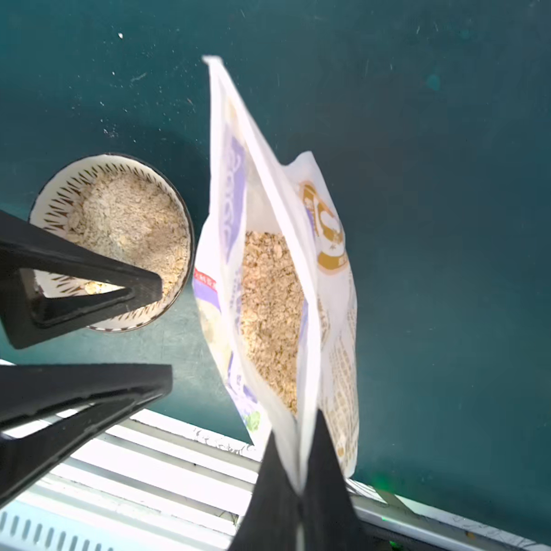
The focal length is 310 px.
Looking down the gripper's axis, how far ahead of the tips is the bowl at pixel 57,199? about 5.9 inches
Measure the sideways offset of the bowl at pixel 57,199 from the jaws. left: 6.5 inches
